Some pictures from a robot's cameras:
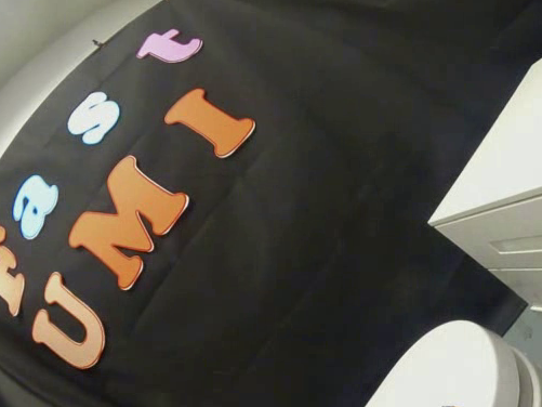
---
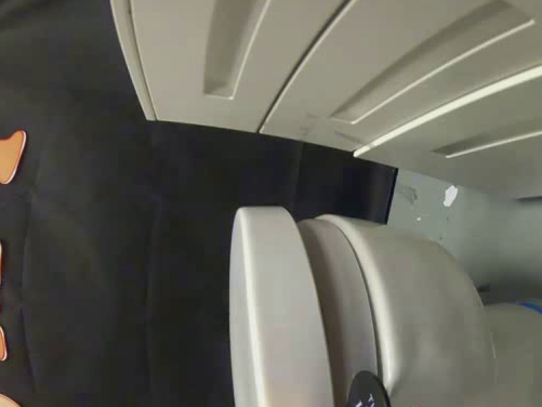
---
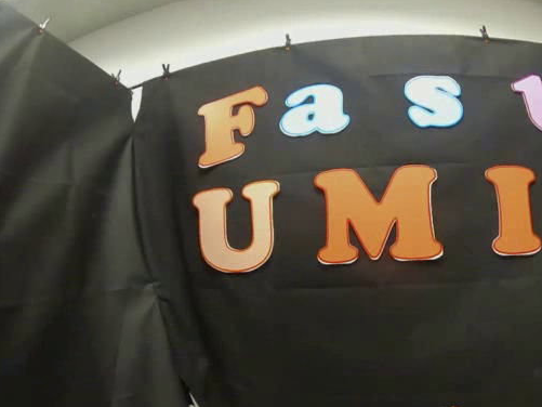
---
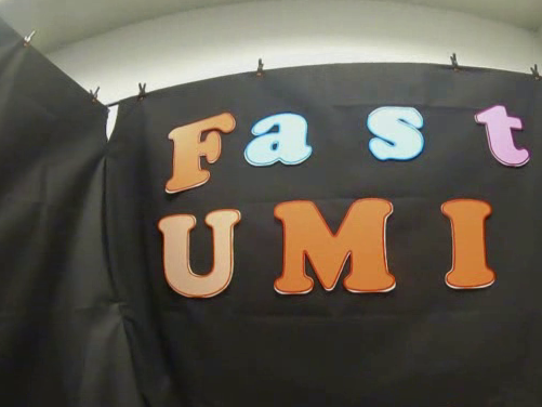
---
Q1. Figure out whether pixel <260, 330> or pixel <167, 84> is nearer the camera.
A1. pixel <260, 330>

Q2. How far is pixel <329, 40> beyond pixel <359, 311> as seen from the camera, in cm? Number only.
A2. 75.9

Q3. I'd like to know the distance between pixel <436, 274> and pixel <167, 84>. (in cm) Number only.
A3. 169.7

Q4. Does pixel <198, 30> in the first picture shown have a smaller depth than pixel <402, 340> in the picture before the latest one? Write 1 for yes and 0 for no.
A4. 0

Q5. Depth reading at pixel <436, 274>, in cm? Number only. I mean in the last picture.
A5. 94.4

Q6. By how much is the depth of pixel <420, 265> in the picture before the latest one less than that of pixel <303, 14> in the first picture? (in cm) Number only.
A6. 27.1

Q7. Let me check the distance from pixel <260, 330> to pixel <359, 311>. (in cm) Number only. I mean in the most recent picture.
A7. 32.2

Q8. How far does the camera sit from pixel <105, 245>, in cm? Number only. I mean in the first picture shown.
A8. 107.3

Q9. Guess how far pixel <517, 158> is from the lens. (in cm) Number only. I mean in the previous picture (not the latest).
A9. 94.3

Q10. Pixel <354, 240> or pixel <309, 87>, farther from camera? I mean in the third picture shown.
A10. pixel <309, 87>

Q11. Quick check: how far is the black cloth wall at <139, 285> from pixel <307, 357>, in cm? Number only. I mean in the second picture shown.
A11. 80.4

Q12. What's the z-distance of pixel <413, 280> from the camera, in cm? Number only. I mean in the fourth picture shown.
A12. 95.3

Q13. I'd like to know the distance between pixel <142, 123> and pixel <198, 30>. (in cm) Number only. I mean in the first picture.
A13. 53.2

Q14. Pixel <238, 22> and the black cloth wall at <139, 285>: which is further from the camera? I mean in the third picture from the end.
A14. black cloth wall at <139, 285>

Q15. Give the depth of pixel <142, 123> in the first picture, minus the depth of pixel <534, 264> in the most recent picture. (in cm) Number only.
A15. 29.7

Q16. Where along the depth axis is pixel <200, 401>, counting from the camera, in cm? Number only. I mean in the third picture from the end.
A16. 90.7

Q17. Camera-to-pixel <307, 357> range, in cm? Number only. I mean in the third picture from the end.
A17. 15.4

